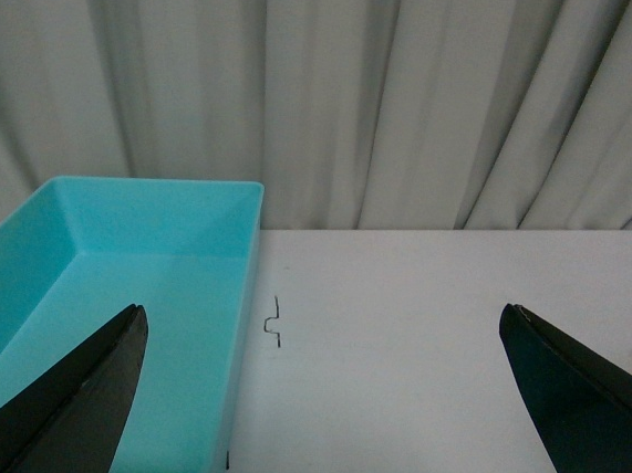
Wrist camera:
the turquoise bin at (91, 286) sideways distance from gripper - 21.5 cm to the left
fingertips to the turquoise bin at (91, 286) along approach axis - 30.6 cm
